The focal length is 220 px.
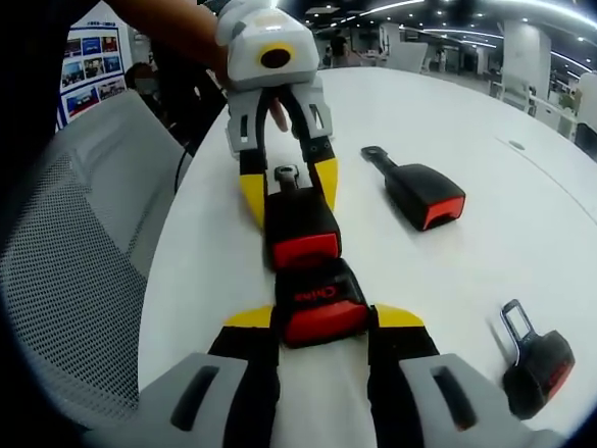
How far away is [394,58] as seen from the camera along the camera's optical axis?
120.1 centimetres

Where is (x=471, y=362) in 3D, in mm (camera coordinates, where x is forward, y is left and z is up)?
(81, -106, -90)

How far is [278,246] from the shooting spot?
0.142m

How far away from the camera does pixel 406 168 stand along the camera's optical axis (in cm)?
19.4

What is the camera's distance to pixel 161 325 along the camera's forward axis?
139mm

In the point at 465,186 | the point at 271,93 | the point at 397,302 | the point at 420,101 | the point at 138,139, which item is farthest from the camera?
the point at 420,101

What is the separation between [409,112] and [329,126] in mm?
370

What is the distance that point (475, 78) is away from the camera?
2.958 meters

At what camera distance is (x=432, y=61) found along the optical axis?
3369 mm

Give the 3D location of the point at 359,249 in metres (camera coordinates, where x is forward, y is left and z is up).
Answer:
(0.167, -0.049, -0.021)

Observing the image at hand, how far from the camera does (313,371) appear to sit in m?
0.106

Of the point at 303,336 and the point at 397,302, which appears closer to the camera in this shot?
the point at 303,336

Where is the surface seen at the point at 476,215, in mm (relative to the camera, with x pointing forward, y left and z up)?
(165, -180, 7)

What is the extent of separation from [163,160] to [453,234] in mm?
425

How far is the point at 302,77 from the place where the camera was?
146 mm

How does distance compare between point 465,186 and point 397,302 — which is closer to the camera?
point 397,302

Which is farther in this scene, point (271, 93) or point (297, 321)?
point (271, 93)

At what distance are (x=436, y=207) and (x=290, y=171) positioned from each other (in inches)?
6.77

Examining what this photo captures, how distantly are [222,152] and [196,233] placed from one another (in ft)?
0.701

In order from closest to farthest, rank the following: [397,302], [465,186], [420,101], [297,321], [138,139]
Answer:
[297,321]
[397,302]
[465,186]
[138,139]
[420,101]

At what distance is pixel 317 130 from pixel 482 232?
18.4 centimetres

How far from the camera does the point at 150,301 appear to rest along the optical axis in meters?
0.157

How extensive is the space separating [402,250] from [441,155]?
203mm
